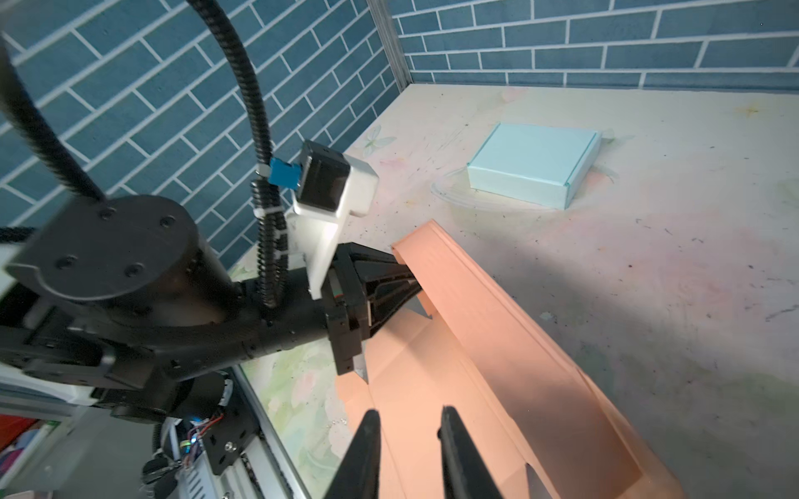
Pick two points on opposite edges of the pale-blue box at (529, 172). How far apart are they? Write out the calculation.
Physical size ≈ 11.3 cm
Endpoints: (523, 200), (540, 126)
Size in pixels = √((540 - 523)² + (200 - 126)²) = 76 px
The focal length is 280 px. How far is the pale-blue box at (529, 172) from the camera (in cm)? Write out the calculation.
Depth = focal length · physical size / size in pixels = 280 · 11.3 / 76 = 41.6 cm
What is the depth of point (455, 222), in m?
0.45
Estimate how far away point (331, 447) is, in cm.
33.0
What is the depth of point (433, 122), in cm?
62.5
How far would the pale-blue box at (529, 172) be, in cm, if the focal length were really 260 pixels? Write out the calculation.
Depth = focal length · physical size / size in pixels = 260 · 11.3 / 76 = 38.7 cm
